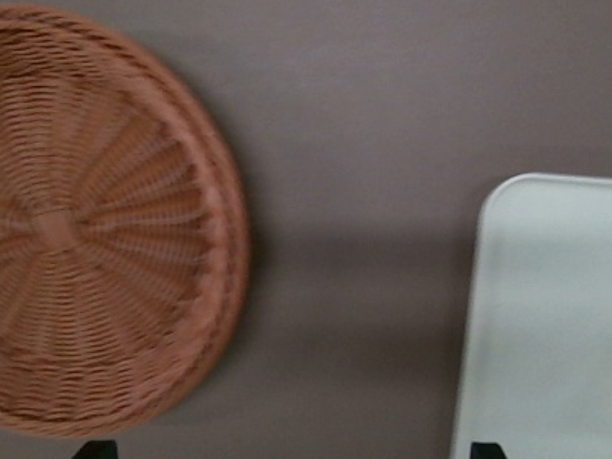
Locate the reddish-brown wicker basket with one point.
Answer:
(32,220)

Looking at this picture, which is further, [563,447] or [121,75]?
[563,447]

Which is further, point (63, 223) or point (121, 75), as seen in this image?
point (63, 223)

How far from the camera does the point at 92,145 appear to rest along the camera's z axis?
1.432 feet

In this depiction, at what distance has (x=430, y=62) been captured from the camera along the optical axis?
0.412 metres

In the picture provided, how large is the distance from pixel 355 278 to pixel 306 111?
12.6 cm

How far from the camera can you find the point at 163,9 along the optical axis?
16.89 inches

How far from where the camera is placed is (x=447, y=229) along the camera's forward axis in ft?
1.401

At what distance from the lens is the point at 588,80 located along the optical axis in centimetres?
40.0

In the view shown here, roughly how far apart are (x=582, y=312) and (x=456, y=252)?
0.337 ft

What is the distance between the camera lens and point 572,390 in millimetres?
431

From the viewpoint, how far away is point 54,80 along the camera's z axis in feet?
1.414

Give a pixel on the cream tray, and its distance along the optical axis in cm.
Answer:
(571, 344), 42.6 cm

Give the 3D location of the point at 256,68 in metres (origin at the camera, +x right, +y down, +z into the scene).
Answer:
(-0.034, -0.113, 0.427)

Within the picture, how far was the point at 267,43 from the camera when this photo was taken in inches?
16.67

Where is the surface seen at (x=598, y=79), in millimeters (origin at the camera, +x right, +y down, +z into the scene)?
(201, -103, 399)

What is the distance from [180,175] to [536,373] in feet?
0.983

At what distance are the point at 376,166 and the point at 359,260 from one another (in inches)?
2.74
